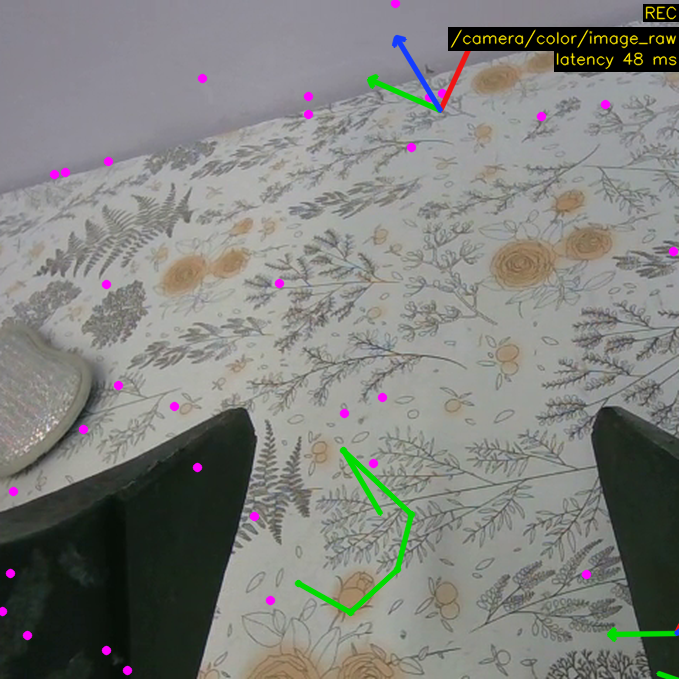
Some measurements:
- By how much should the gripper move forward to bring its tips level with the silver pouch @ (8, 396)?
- 6.3 inches
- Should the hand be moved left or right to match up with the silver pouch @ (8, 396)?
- left
